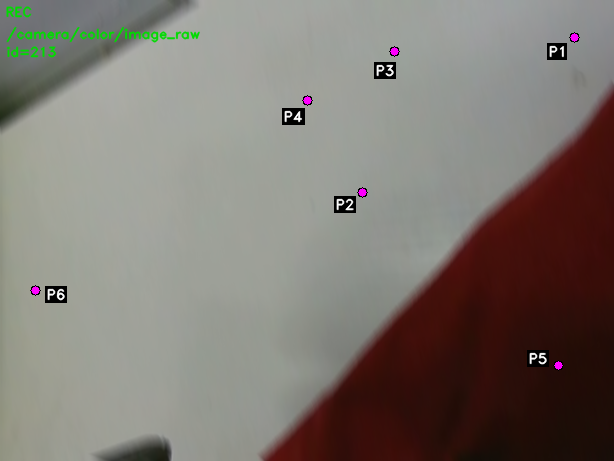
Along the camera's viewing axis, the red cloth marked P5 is twelve centimetres out.
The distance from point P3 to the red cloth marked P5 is ten centimetres.
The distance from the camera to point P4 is seventeen centimetres.
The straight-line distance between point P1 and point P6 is thirty-two centimetres.
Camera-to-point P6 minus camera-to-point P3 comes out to sixteen centimetres.
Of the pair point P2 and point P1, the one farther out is point P2.
